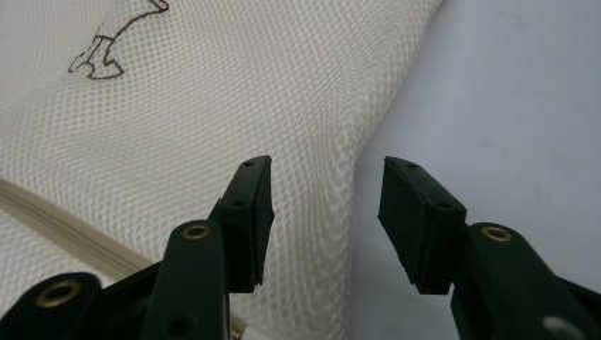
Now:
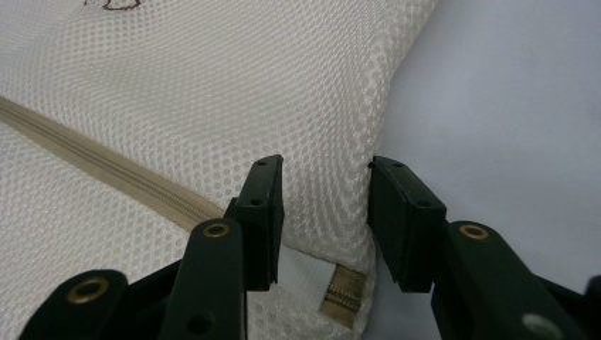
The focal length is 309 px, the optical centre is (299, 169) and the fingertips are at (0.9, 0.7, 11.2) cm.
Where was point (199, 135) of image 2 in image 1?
[176, 213]
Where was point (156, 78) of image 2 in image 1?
[137, 150]
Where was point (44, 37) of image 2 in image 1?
[26, 107]
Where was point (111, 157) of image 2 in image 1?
[88, 233]
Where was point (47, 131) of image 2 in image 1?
[23, 204]
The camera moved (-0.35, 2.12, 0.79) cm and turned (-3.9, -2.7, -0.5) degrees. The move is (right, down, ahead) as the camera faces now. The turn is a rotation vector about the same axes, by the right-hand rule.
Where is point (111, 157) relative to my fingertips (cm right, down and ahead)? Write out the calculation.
Match in image 1: (88, 233)
Lens distortion: small
Without the rotation = (88, 233) rotated by (3.9, 2.7, 0.5) degrees = (110, 208)
Disparity in y = 208 - 157 = 51 px
Pixels from centre = 208 - 169 = 39 px
Depth = (focal length * move down - pixels from centre * move ahead) / disparity = (309 * 2.12 - 39 * 0.79) / 51 = (655.08 - 30.81) / 51 = 624.27 / 51 = 12.2 cm
Right of the camera = (x - centre x) * depth / focal length = (111 - 299) * 12.2 / 309 = -7.4 cm
Down from the camera = (y - centre y) * depth / focal length = (157 - 169) * 12.2 / 309 = -0.5 cm
From the fingertips = (right, down, depth) - fingertips = (-7.4, -0.5, 12.2) - (0.9, 0.7, 11.2) = (-8.3, -1.2, 1.0) cm
Between the fingers? no
